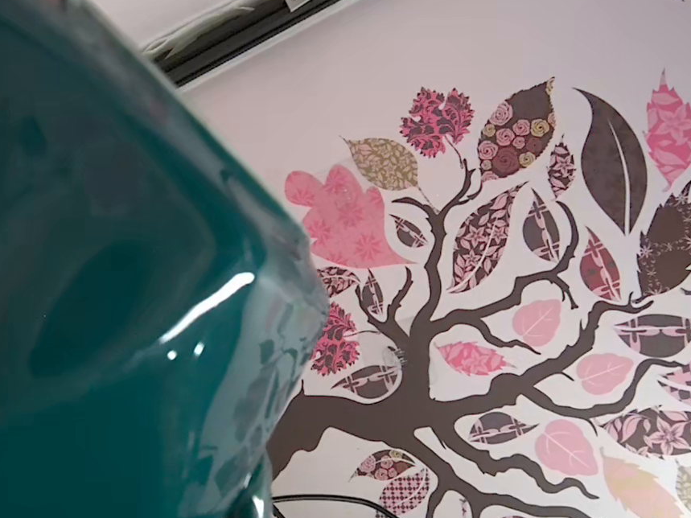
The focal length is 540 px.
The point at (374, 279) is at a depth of 71 cm.
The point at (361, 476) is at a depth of 68 cm.
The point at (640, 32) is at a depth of 73 cm.
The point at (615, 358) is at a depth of 68 cm.
